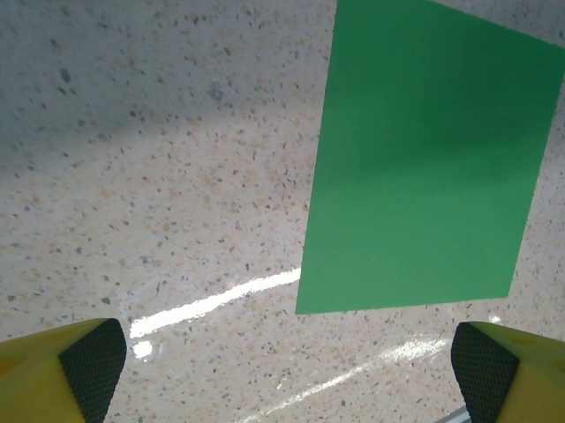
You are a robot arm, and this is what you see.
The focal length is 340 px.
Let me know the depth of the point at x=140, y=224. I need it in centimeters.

16.8 centimeters.

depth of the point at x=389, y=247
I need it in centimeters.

22.9 centimeters.

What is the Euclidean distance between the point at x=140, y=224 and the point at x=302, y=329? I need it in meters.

0.117 meters.

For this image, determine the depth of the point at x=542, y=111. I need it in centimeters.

25.6 centimeters.

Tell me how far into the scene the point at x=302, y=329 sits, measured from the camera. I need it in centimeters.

21.7 centimeters.

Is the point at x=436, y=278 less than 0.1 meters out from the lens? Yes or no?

No.

